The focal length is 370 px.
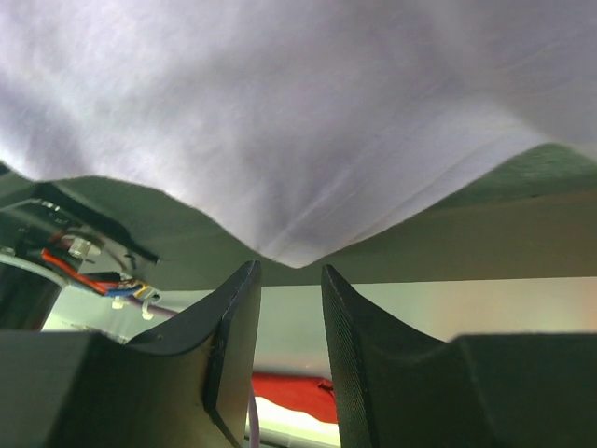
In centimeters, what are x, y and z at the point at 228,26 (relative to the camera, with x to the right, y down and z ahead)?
(-1.3, -4.1, 7.5)

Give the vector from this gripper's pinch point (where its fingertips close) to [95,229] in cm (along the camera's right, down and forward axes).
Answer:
(-9.4, -1.7, 2.8)

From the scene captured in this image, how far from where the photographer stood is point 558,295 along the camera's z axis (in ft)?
0.489

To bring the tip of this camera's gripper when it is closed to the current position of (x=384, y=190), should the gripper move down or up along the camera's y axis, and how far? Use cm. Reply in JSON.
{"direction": "up", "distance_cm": 2.9}

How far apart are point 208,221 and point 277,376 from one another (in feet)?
1.515

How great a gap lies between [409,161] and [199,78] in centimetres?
5.7

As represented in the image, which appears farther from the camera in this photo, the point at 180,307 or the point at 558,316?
the point at 180,307

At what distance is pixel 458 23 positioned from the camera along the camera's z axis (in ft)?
0.210

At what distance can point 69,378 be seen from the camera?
0.031m

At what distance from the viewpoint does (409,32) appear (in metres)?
0.067

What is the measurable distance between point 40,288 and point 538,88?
0.247 metres

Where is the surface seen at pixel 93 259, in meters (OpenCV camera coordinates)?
(-0.119, 0.019, 0.219)

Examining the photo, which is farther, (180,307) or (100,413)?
(180,307)

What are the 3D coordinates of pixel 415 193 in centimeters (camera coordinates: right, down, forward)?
(3.6, -1.0, 10.7)

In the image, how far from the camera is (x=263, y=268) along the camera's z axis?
185 mm

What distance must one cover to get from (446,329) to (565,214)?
0.132m

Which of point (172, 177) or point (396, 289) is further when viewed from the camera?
point (396, 289)

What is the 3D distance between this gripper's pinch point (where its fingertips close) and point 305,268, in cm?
2.6

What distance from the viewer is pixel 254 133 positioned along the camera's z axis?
0.100 metres

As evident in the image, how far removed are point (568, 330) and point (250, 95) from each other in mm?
199

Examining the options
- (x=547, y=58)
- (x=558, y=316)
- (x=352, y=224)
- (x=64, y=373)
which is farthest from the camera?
(x=558, y=316)

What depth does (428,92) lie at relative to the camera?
7.7 cm

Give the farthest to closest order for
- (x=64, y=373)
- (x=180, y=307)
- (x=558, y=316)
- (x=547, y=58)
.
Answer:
(x=180, y=307), (x=558, y=316), (x=547, y=58), (x=64, y=373)

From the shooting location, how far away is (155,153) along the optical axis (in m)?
0.116

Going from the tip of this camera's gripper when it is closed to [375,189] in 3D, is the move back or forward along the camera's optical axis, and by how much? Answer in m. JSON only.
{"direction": "back", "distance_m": 0.041}

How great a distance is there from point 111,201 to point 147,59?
0.090 meters

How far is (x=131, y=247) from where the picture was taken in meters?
0.192
